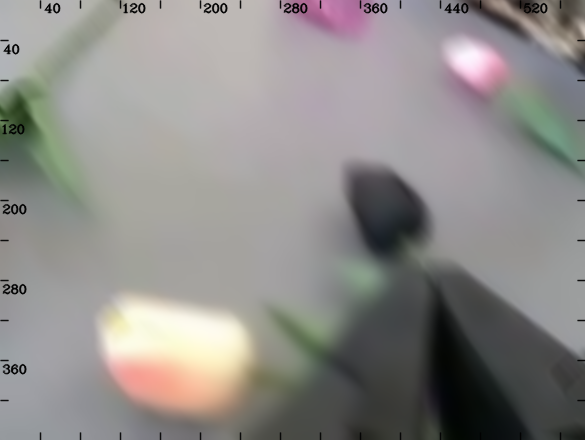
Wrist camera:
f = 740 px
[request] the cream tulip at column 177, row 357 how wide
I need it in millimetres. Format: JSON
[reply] {"estimate_mm": 33}
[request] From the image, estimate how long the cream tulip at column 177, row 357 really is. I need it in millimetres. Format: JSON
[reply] {"estimate_mm": 47}
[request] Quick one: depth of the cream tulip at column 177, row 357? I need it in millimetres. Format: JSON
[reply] {"estimate_mm": 227}
